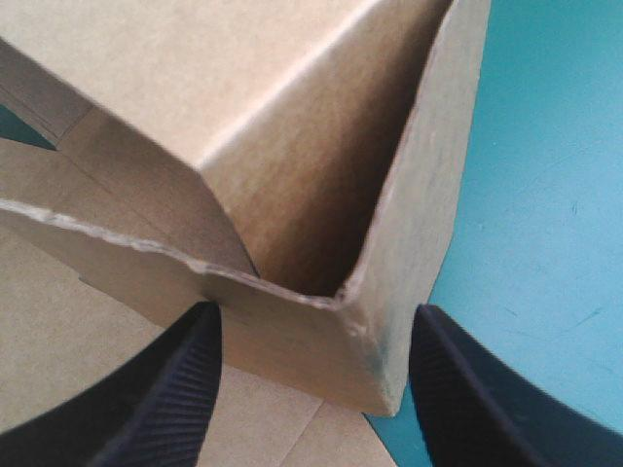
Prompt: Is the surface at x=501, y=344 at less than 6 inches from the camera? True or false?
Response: false

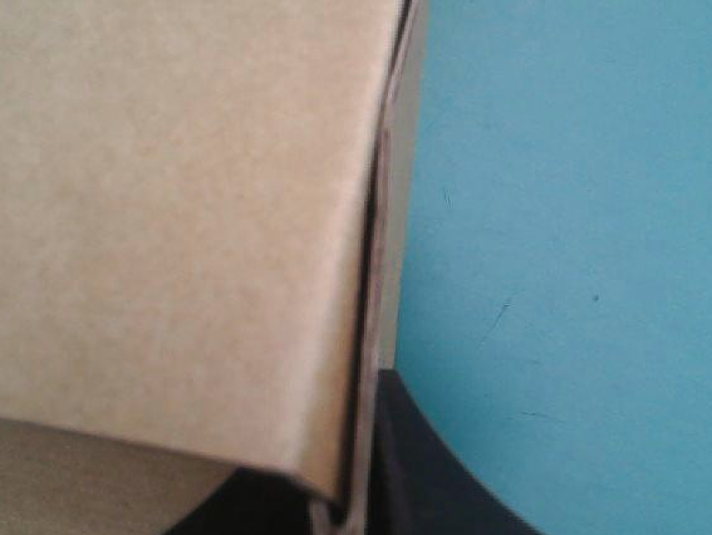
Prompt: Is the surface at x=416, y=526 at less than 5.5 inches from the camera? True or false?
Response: true

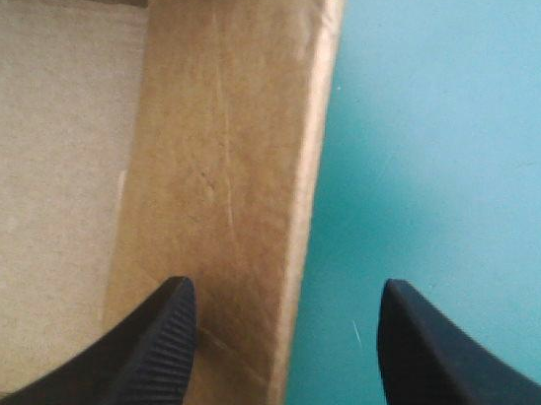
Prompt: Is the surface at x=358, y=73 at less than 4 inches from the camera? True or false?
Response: false

